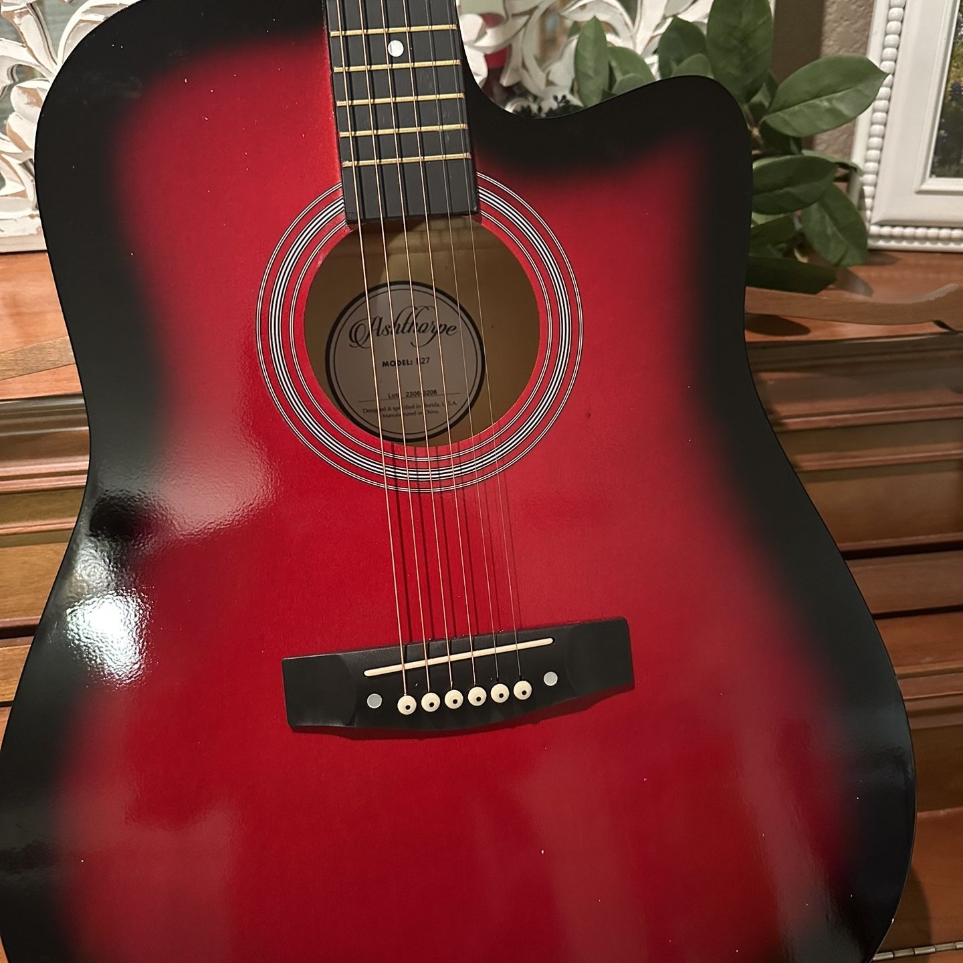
what length is the green leaf located at (824, 95)
Use millimeters.
Answer:
66
Find the true width of the green leaf located at (824, 95). Use millimeters.
Answer:
36
The green leaf located at (824, 95) and the guitar fret located at (405, 160): which of them is farther from the lens?
Answer:
green leaf
To pick up the guitar soundhole, how wide is it across, in millimeters?
Answer:
102
how big is the guitar bridge lengthwise
Use millimeters.
Answer:
148
How long is the guitar fret located at (405, 160), as best you can tell, in millimeters?
Answer:
54
